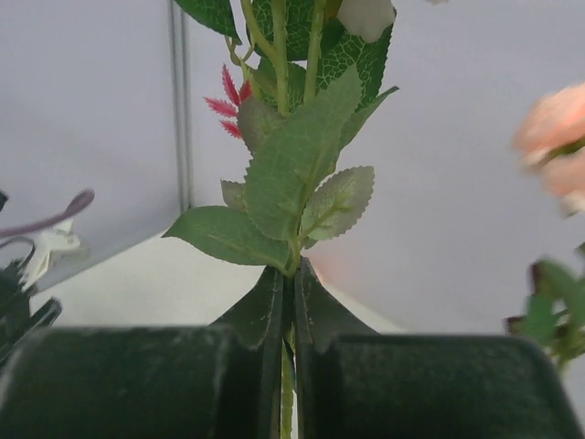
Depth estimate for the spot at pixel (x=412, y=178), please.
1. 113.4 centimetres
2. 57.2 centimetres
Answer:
2
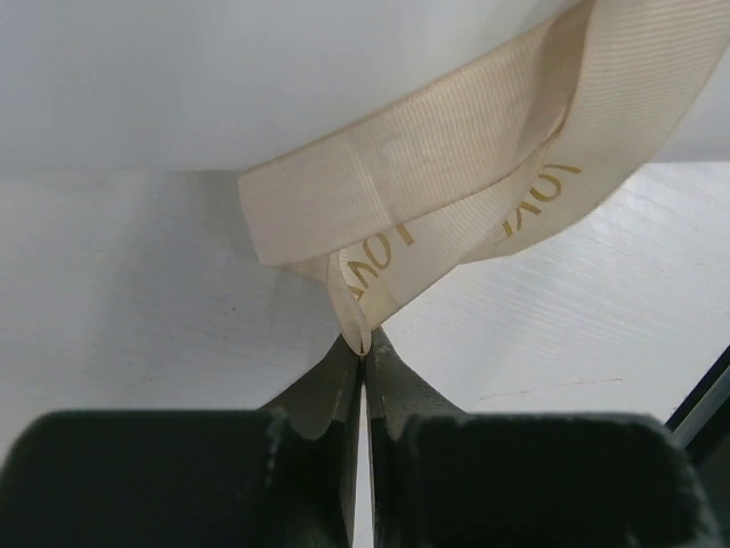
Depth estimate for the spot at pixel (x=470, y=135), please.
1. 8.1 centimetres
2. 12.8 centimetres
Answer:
2
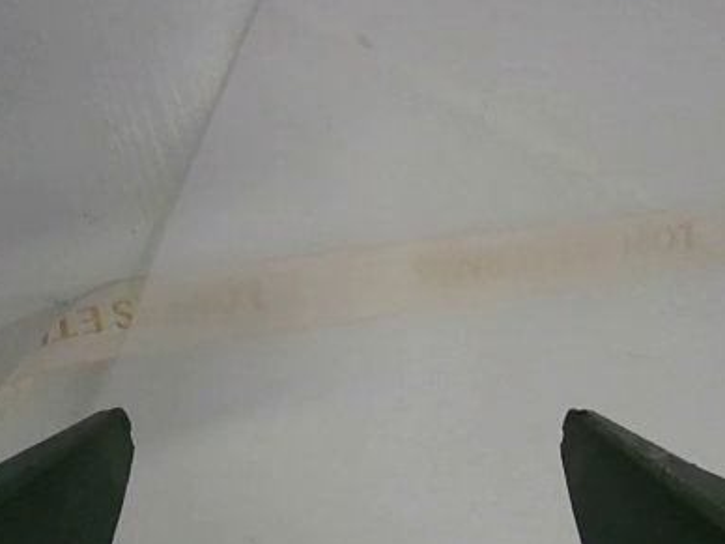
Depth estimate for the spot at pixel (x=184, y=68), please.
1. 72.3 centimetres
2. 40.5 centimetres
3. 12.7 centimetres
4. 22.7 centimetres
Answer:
4
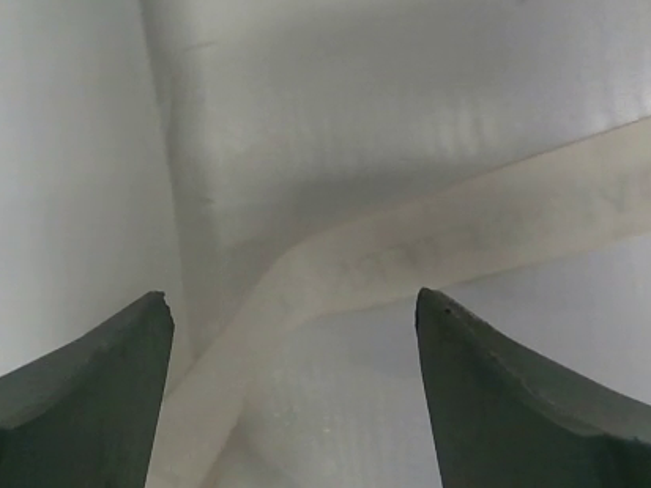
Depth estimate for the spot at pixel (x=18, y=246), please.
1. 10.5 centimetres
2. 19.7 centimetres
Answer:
2
